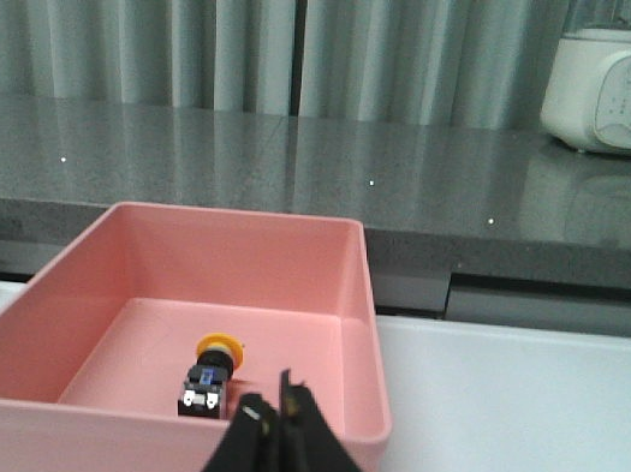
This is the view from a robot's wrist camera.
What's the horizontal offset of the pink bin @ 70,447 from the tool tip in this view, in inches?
left: 4.0 in
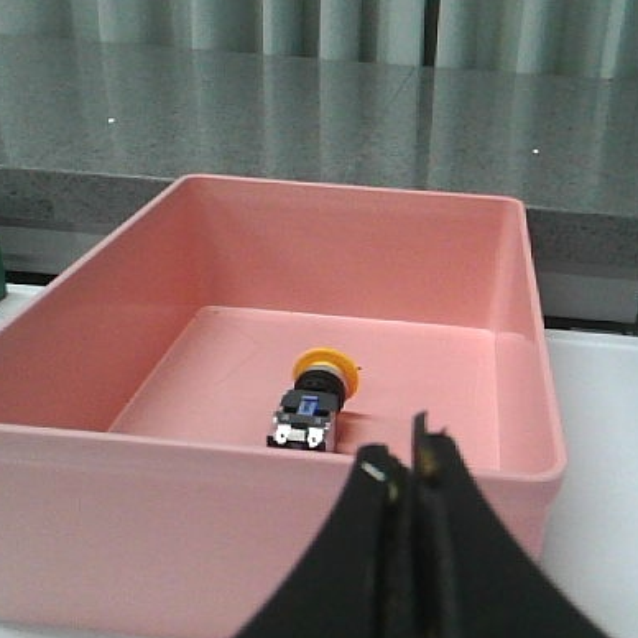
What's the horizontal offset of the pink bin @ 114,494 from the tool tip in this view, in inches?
left: 4.1 in
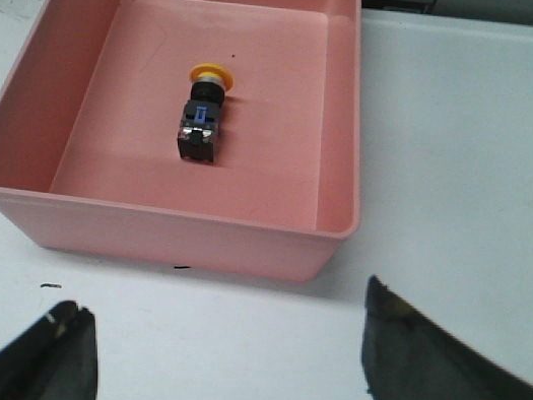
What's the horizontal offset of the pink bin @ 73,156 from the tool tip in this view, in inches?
left: 5.0 in
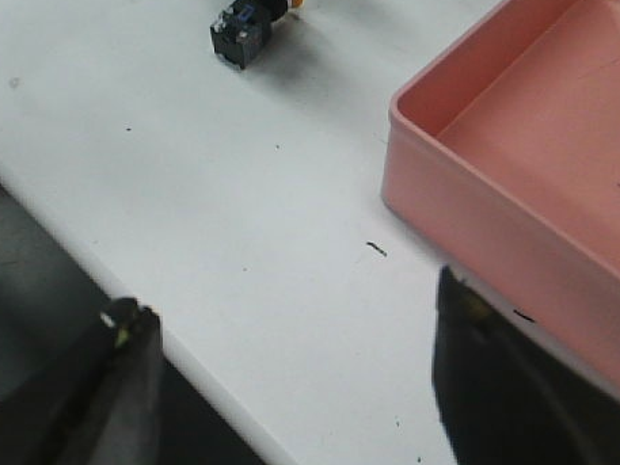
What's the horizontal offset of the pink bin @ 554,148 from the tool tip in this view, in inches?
right: 7.4 in
